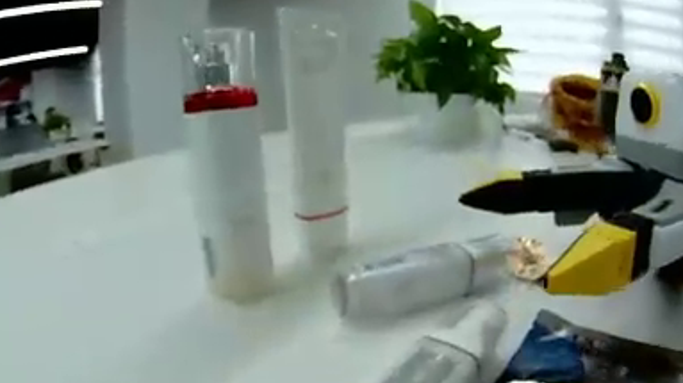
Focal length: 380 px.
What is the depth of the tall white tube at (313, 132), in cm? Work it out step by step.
True size ≈ 4.0 cm
Edge pixels: (290, 135), (344, 130)
Size in pixels = √((344 − 290)² + (135 − 130)²) = 54 px
Distance from the camera = focal length × true size / size in pixels = 380 × 4.0 / 54 = 28.1 cm
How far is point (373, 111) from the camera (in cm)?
266.7
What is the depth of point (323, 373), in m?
0.168
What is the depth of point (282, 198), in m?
0.461
